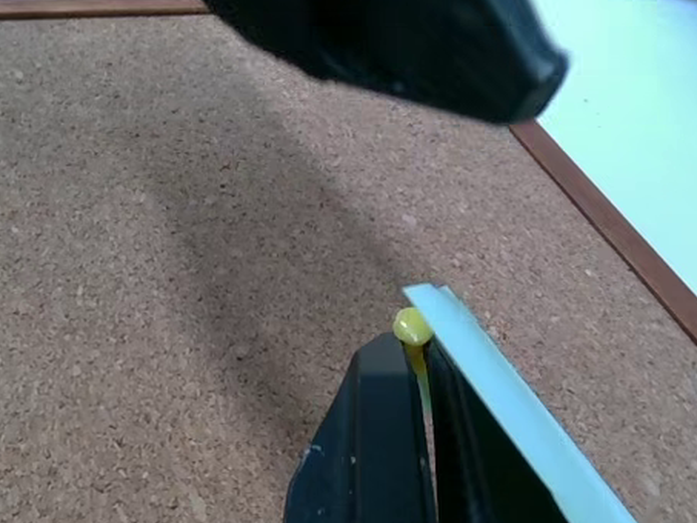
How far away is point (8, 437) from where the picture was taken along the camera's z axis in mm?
147

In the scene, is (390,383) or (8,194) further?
(8,194)

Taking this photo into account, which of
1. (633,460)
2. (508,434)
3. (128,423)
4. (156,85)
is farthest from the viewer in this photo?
(156,85)

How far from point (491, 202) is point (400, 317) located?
0.173 m

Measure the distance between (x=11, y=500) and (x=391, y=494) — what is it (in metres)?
0.118

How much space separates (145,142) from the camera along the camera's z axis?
0.226 metres

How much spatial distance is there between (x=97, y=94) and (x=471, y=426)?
0.218m

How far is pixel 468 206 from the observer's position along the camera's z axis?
249 millimetres

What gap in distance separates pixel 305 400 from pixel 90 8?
20.6cm

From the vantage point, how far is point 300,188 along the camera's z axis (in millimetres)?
231

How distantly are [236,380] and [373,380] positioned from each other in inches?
4.04

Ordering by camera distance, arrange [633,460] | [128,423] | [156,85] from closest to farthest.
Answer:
[128,423] < [633,460] < [156,85]

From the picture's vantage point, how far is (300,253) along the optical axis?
21.0 cm

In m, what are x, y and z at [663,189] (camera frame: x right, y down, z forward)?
(0.164, -0.037, 0.315)

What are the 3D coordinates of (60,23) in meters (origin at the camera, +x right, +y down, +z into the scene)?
(-0.121, -0.100, 0.260)

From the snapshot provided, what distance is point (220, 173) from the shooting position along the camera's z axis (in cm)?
22.5

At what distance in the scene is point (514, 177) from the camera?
27.0 cm

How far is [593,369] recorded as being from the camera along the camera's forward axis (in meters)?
0.208

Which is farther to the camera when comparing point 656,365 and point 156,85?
point 156,85

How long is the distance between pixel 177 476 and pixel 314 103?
172 mm

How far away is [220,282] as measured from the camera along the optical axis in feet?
0.635

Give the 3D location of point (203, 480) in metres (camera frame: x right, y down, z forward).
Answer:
(-0.037, 0.056, 0.152)

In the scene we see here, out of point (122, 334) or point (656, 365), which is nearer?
point (122, 334)
